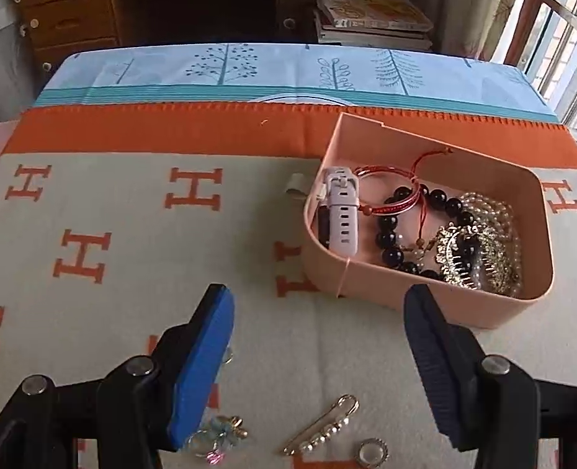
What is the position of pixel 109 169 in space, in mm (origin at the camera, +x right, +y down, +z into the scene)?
(-160, -54, 310)

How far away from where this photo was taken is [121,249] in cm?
26.7

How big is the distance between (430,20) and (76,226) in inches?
34.26

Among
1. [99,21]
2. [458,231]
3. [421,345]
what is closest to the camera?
[421,345]

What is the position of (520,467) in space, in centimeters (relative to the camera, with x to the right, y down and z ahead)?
(3.8, 4.2, 4.8)

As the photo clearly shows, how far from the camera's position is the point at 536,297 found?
0.21 metres

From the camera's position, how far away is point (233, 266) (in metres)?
0.26

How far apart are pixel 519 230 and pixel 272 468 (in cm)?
25.3

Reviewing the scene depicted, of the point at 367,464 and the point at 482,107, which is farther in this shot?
the point at 482,107

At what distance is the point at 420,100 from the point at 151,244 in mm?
314

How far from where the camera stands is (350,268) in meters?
0.22

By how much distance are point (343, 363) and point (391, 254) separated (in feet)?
0.27

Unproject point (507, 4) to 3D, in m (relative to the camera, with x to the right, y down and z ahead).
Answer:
(0.383, -0.399, 0.499)

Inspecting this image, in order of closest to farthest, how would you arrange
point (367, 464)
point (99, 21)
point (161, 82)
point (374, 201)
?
point (367, 464) → point (374, 201) → point (161, 82) → point (99, 21)

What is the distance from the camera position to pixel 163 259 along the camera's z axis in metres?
0.27

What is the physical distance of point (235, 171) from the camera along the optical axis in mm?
314

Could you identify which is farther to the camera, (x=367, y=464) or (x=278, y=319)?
(x=278, y=319)

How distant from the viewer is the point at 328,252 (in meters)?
0.22

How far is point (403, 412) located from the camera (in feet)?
0.69

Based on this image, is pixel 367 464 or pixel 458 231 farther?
pixel 458 231

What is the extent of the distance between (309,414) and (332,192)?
0.448 ft

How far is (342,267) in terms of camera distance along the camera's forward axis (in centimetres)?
22.0

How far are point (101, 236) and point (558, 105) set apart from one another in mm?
950
